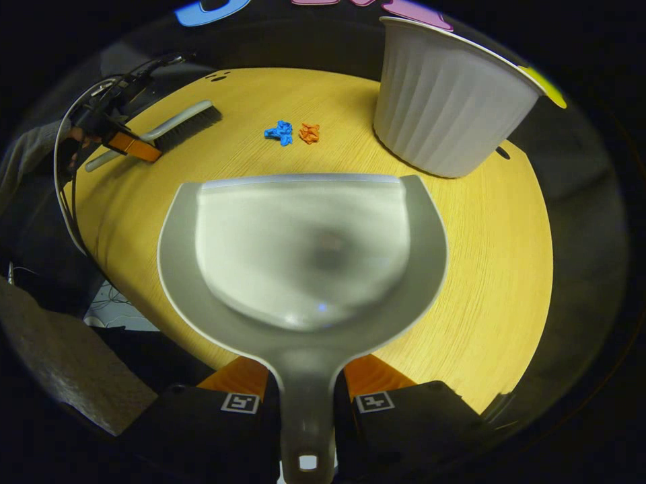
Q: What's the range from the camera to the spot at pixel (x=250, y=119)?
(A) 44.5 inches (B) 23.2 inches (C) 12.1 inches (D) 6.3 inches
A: C
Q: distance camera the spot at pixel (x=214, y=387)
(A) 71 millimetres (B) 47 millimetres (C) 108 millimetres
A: A
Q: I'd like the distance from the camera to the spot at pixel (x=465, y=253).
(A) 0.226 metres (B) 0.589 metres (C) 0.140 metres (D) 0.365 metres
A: A
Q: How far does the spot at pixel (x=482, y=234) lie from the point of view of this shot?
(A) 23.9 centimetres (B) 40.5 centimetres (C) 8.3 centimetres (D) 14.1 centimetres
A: A
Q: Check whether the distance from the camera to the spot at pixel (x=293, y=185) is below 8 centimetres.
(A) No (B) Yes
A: A
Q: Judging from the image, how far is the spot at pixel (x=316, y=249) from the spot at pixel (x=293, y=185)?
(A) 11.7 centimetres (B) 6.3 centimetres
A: B
